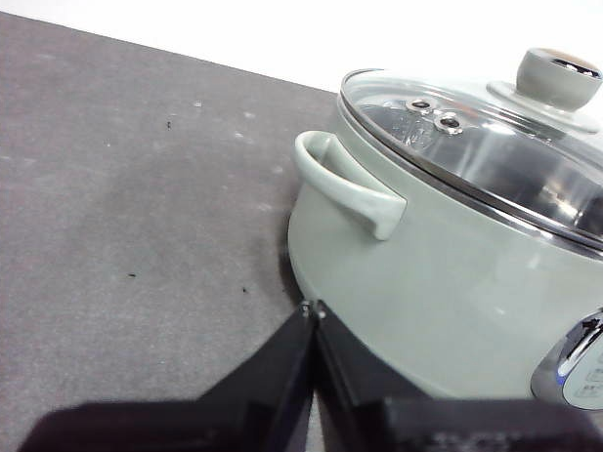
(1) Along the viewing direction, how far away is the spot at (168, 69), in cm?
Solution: The depth is 63.9 cm.
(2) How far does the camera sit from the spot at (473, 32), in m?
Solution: 0.773 m or so.
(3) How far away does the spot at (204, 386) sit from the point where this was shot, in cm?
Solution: Around 24.4 cm.
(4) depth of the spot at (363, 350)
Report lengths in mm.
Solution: The spot at (363, 350) sits about 98 mm away.
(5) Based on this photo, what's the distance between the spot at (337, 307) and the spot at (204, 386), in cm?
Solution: Close to 8.6 cm.
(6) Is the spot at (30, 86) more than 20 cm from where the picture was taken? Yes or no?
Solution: Yes
